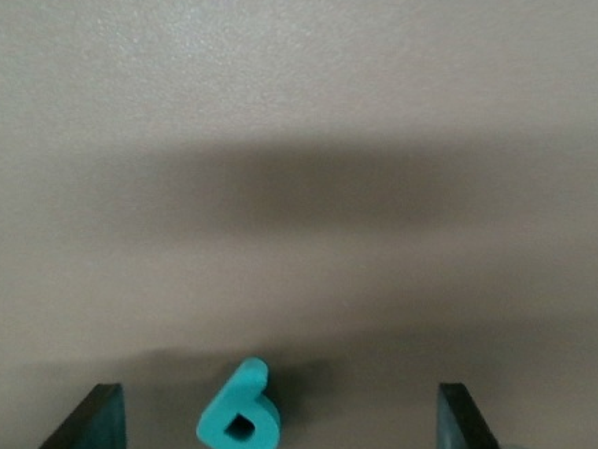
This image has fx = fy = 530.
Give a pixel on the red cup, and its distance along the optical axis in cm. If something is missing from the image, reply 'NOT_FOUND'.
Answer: NOT_FOUND
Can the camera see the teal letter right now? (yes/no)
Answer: Yes
